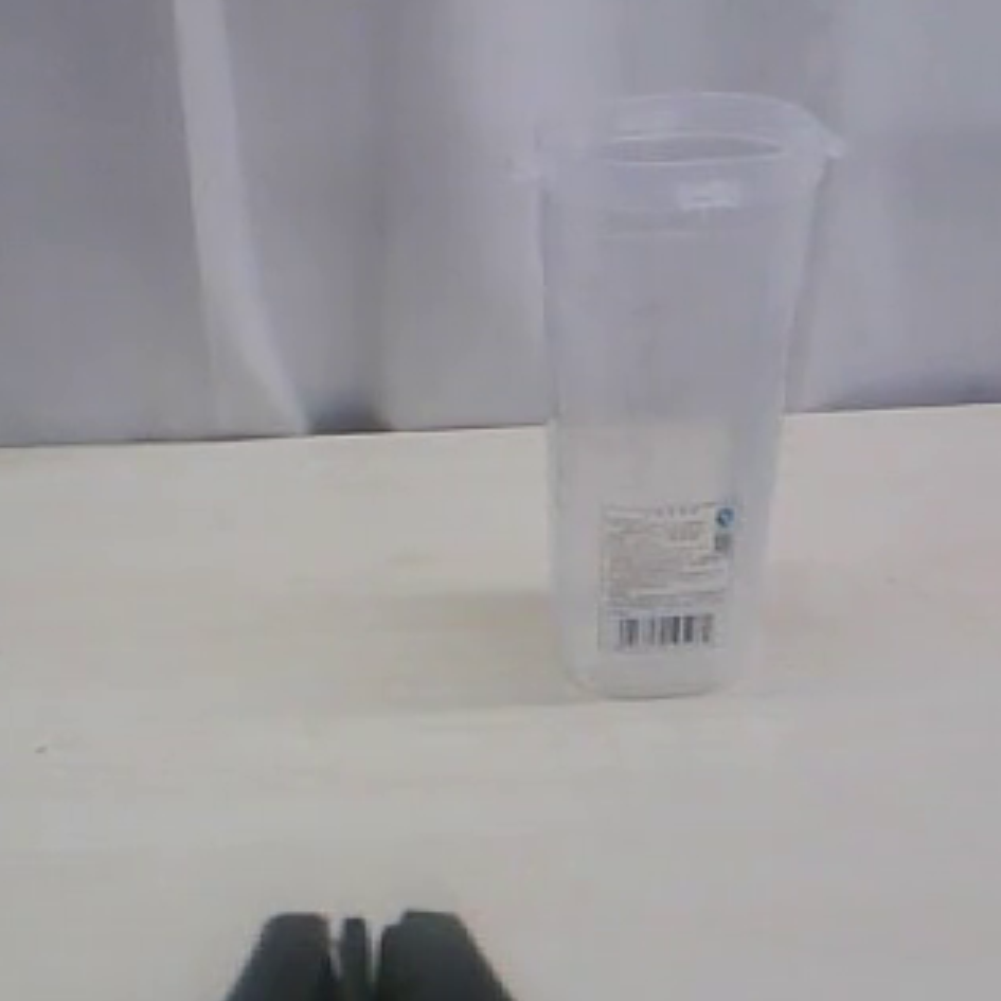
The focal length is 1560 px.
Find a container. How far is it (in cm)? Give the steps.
Pixel: (672, 395)
Opposite edges: (604, 694), (700, 98)
Span in pixels = √((700 - 604)² + (694 - 98)²) = 604 px
Real span ≈ 18.3 cm
Distance from the camera = focal length · real span / span in pixels = 1560 · 18.3 / 604 = 47.3 cm
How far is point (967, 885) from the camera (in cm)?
41.8
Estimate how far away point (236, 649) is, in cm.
53.7
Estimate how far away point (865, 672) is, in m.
0.507
